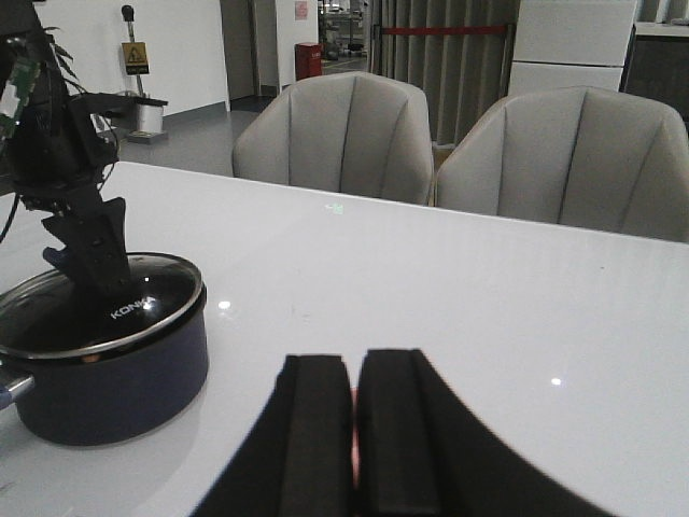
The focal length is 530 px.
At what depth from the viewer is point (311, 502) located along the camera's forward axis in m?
0.069

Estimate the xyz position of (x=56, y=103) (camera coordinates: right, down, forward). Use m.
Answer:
(-0.201, -0.099, 0.367)

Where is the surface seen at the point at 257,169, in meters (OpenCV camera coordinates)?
(-0.211, -0.181, 1.226)

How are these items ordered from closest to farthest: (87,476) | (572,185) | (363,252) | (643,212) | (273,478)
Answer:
(273,478) < (87,476) < (363,252) < (643,212) < (572,185)

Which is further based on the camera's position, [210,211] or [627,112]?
[627,112]

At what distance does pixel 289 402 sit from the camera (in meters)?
0.092

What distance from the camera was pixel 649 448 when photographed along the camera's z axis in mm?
418

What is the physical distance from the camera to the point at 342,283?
662 millimetres

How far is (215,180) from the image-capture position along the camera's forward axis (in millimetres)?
1033

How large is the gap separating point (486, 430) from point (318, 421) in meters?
0.026

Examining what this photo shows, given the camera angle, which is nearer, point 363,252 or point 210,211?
point 363,252

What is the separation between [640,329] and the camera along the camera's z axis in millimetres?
570

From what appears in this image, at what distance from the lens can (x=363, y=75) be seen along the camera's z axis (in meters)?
1.238

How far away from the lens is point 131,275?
0.470 metres

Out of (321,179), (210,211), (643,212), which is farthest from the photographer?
(321,179)

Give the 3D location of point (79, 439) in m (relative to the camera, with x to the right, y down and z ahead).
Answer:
(-0.207, 0.148, 0.408)

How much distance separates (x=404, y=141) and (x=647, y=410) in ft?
2.519

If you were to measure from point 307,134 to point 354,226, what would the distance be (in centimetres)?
49.1

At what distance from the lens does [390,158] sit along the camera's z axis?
1.156 m

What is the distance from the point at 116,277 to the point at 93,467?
14.7 centimetres

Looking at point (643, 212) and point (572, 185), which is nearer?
point (643, 212)

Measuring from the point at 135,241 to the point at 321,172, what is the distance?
0.570m

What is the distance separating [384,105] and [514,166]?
31.3cm
